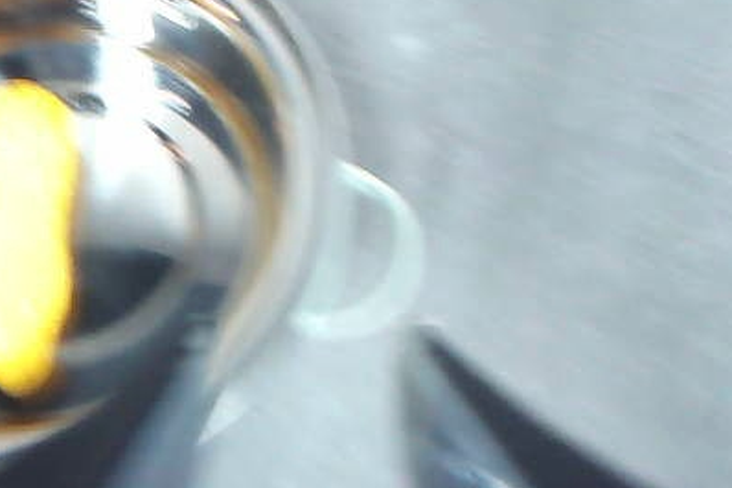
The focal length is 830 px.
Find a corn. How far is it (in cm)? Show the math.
Pixel: (21, 238)
Edge pixels: (11, 396), (27, 82)
Size in pixels = √((27 − 11)² + (396 − 82)²) = 314 px
Physical size ≈ 13.8 cm
Distance = focal length × physical size / size in pixels = 830 × 13.8 / 314 = 36.5 cm
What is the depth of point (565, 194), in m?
0.50
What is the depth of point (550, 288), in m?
0.48
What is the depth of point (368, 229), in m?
0.48
